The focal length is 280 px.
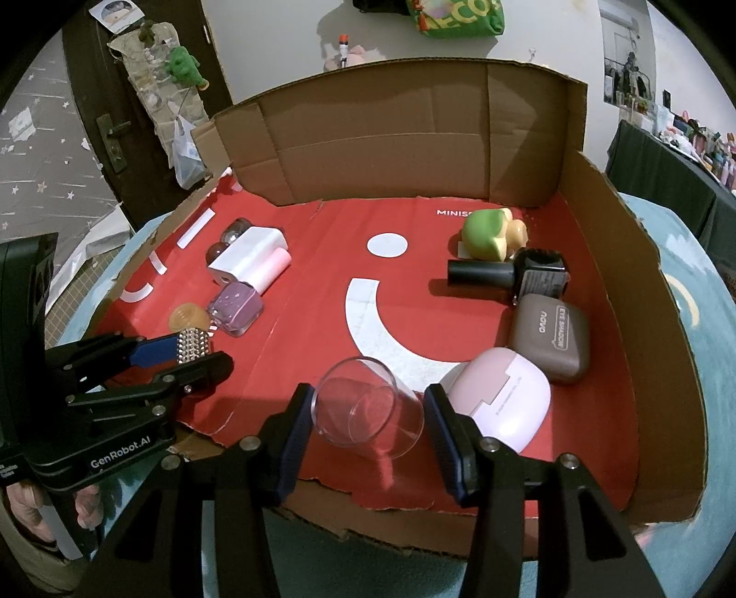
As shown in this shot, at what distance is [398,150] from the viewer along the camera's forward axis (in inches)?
8.79

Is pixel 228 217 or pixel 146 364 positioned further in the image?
pixel 228 217

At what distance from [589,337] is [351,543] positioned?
0.161m

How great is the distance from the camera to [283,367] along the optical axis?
163mm

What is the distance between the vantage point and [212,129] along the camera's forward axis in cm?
22.7

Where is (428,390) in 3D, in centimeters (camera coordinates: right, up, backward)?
(2.4, -2.9, -11.0)

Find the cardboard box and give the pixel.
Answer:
(612, 257)

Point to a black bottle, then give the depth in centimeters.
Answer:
(505, 273), 14.9 centimeters

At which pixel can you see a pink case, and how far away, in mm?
(501, 398), 105 mm

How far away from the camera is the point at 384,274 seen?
0.650 ft

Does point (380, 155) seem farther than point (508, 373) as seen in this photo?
Yes

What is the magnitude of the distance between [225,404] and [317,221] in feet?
0.619

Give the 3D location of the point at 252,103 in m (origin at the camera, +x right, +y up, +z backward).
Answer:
(-0.117, 0.218, -0.204)

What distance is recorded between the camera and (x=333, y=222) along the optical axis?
254 mm

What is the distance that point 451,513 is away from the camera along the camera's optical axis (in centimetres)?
9.4

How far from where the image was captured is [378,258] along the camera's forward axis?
0.691 feet

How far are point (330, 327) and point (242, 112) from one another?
0.815 ft

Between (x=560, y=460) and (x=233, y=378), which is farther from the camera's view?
(x=233, y=378)

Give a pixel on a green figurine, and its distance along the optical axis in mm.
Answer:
[490, 235], 171 mm

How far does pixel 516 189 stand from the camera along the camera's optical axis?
0.214 m

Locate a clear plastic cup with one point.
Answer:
(368, 407)

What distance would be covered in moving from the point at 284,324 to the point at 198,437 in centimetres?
9.4

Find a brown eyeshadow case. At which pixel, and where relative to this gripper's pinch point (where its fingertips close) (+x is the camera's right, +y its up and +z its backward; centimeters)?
[550,337], offset (9.2, 2.7, 0.6)
